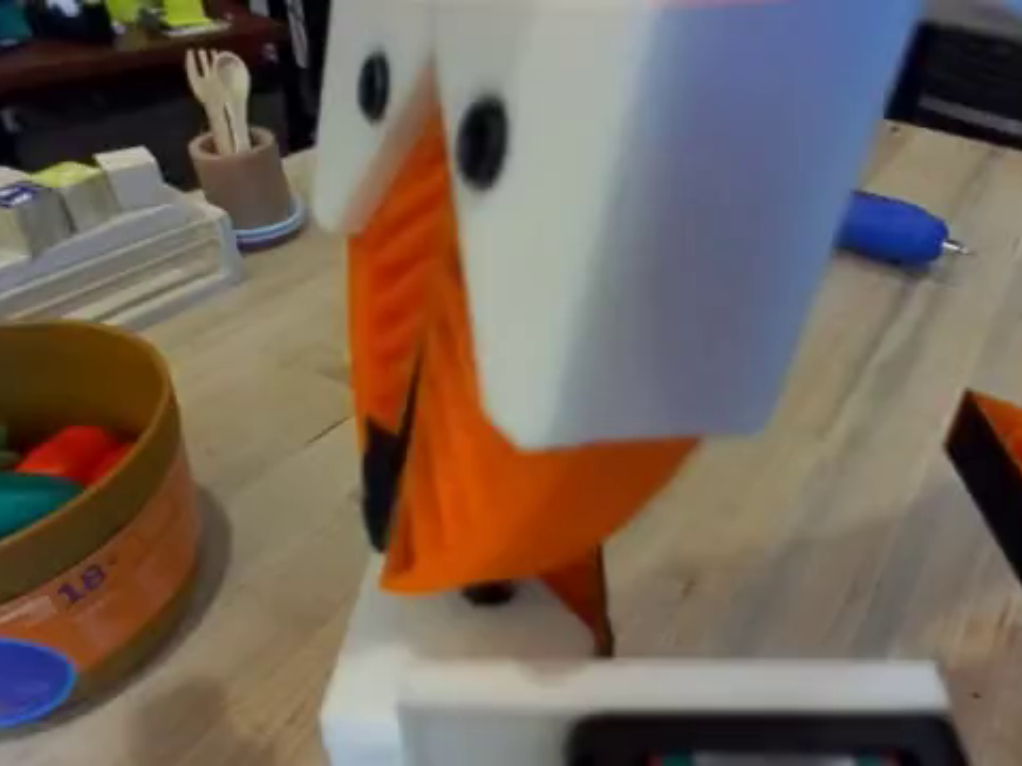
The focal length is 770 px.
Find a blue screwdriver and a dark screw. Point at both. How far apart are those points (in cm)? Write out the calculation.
Blue screwdriver: pixel (895, 232), depth: about 57.5 cm
Dark screw: pixel (482, 137), depth: about 9.8 cm
Offset across the image: about 25.5 cm
Depth offset = 57.5 - 9.8 = 47.7 cm
Distance = sqrt(offset across the image^2 + depth offset^2) = sqrt(25.5^2 + 47.7^2) = 54.1 cm
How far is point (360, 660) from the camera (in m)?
0.111
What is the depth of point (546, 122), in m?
0.087
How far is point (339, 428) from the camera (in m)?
0.422
